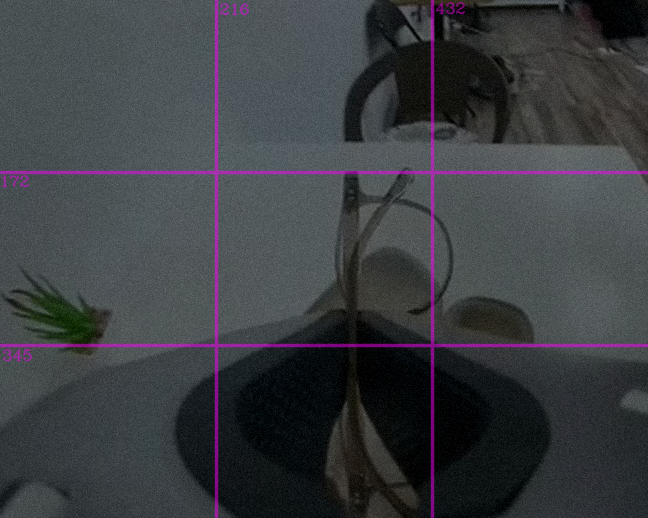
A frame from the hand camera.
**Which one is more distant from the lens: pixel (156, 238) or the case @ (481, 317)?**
Pixel (156, 238)

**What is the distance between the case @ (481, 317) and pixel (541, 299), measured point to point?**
Around 7.0 cm

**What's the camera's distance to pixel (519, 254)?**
Around 25.3 cm

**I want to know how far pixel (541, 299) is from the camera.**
Around 22.5 cm

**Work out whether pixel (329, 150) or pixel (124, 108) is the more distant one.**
Pixel (329, 150)

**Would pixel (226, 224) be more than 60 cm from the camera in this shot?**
No

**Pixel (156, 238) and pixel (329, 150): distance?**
Around 27.9 cm

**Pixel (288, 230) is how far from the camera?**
Around 35.1 cm

